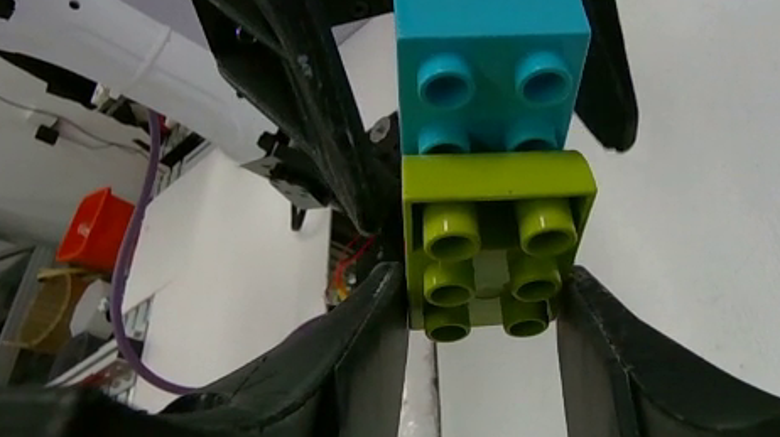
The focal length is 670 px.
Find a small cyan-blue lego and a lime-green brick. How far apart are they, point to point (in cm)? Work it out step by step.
Small cyan-blue lego: pixel (493, 39), depth ≈ 10.0 cm
Lime-green brick: pixel (512, 211), depth ≈ 12.1 cm
Offset across the image ≈ 2.7 cm
Depth offset = 12.1 - 10.0 = 2.1 cm
Total distance = √(offset across the image² + depth offset²) = √(2.7² + 2.1²) = 3.4 cm
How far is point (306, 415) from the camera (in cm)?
6.9
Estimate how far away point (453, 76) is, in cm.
10.4
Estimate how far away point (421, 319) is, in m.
0.143
